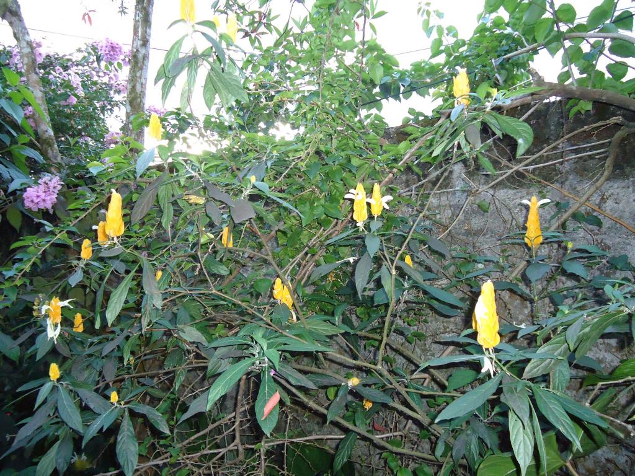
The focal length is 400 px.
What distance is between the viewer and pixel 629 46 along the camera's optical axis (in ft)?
4.46

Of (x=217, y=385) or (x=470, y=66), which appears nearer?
(x=217, y=385)

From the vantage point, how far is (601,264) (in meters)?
1.70

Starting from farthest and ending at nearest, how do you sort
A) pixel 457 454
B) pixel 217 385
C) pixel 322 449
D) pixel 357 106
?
pixel 322 449
pixel 357 106
pixel 457 454
pixel 217 385

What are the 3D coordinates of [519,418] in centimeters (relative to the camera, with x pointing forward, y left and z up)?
(69, -35, -31)

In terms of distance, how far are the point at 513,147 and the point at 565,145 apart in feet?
0.76

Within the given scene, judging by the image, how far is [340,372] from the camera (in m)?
2.32

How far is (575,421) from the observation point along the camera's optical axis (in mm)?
1095

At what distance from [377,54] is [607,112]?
1047mm

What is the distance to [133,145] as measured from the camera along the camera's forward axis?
1126mm

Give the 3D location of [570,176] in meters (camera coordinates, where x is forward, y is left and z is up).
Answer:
(1.87, -1.17, 0.28)

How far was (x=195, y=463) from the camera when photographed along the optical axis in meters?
1.62

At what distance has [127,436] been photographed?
1.31 metres

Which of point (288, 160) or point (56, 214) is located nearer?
point (288, 160)

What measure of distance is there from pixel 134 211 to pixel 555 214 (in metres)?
1.56

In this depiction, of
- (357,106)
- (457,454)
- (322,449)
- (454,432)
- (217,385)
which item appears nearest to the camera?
(217,385)

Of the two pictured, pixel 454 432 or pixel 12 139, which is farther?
pixel 12 139

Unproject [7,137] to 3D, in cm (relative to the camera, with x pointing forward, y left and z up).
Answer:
(210, 161, 52)

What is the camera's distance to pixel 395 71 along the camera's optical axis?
1.89m

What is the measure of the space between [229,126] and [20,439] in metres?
1.43

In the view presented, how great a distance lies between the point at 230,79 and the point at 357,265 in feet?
1.75

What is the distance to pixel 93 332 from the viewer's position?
2.47 m

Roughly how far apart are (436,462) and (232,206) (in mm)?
1339
